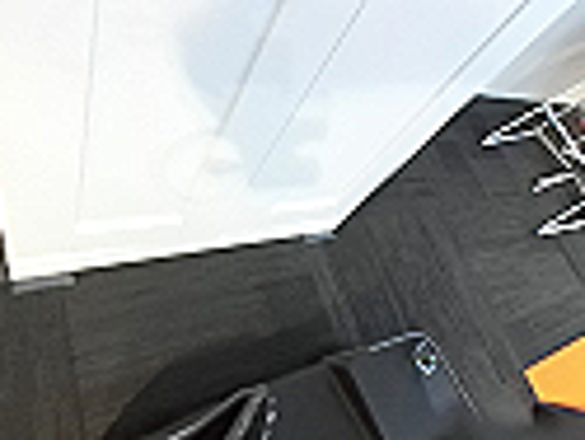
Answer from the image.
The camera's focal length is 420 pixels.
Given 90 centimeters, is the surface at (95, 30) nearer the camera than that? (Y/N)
Y.
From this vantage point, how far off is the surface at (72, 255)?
Around 84.6 centimeters.
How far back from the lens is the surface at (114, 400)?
Around 81.7 centimeters.
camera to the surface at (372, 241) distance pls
Around 132.8 centimeters.
